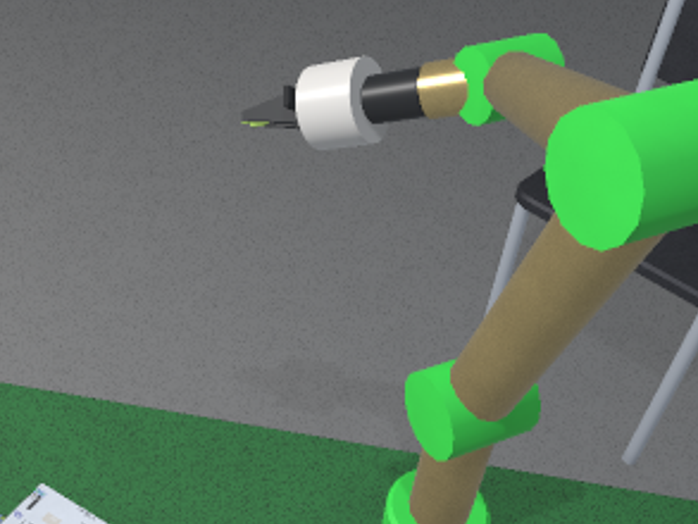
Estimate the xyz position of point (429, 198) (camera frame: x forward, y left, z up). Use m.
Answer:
(2.418, -0.213, 0.167)

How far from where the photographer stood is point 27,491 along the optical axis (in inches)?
28.36

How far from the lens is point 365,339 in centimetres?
200.5

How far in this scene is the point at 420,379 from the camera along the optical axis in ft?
1.982

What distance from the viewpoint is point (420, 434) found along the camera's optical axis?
0.625 metres

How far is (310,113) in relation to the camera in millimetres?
820

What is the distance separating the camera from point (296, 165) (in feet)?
8.138

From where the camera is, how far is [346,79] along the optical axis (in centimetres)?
80.3

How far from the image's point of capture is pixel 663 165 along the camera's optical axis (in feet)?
1.242

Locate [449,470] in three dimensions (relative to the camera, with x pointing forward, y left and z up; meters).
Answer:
(0.636, -0.072, -0.150)

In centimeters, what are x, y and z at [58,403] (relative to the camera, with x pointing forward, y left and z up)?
(79.3, 26.8, -13.0)

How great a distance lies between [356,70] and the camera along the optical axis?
2.659ft
